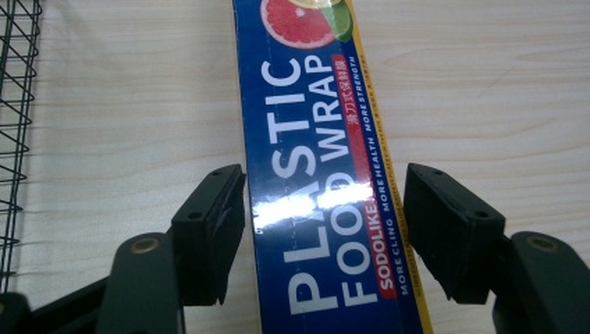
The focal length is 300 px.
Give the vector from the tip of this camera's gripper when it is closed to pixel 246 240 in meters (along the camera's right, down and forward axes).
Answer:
(-0.031, 0.025, 0.016)

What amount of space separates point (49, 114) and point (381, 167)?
0.155 m

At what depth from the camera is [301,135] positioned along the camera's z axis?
3.36 inches

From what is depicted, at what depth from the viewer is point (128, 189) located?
0.138 metres

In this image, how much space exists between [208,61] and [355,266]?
0.135 m

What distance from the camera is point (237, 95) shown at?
6.42 inches

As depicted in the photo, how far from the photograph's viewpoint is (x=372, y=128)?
3.49 inches

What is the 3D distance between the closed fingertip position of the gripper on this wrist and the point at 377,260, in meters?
0.034

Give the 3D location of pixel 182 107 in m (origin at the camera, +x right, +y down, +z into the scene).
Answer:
(-0.057, -0.030, 0.156)

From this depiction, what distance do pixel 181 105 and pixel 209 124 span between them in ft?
0.059

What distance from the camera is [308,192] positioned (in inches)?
3.16

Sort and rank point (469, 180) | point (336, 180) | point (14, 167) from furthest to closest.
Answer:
1. point (469, 180)
2. point (14, 167)
3. point (336, 180)

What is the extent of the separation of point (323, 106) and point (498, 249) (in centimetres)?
5.7

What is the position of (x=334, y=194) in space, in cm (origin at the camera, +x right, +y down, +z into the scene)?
(1.1, 0.7, 8.1)

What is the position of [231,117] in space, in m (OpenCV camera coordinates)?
(-0.033, -0.026, 0.158)

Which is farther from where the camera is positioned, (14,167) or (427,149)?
(427,149)

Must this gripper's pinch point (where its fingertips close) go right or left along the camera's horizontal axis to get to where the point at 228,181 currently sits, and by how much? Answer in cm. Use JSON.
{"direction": "left", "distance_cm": 2.9}

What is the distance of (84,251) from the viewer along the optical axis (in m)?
0.127

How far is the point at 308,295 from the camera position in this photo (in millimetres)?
76

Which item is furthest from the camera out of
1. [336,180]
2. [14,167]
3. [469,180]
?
[469,180]

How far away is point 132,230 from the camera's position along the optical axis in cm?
13.3

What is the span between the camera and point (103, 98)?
15.0 cm

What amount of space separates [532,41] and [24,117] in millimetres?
315

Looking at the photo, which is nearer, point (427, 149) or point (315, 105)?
point (315, 105)

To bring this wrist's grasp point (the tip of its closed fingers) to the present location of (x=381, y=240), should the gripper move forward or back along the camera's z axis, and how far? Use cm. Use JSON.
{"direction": "back", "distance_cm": 2.8}

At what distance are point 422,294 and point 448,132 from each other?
12.9 cm

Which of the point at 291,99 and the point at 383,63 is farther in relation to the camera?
the point at 383,63
